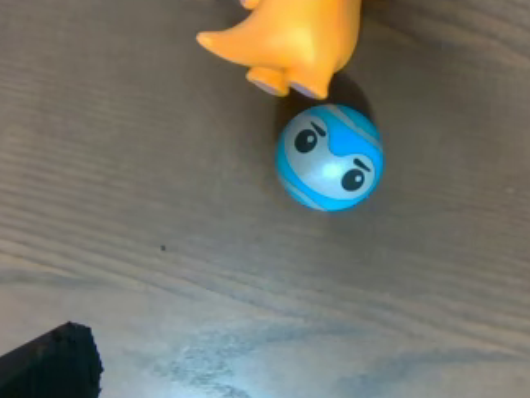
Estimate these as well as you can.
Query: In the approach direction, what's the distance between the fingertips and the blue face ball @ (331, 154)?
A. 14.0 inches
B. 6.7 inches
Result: B
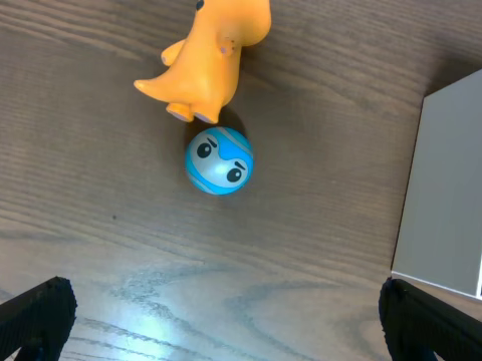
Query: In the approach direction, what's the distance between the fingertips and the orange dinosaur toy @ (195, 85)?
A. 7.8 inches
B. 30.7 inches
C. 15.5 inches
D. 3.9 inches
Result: A
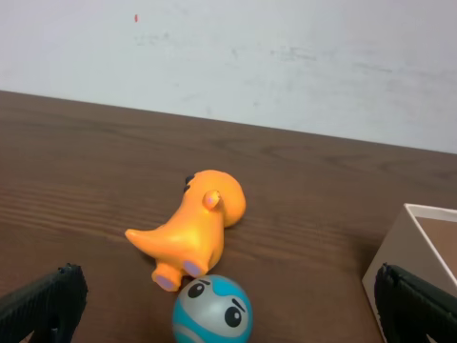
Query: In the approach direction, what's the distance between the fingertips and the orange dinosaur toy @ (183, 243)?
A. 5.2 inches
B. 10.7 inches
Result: A
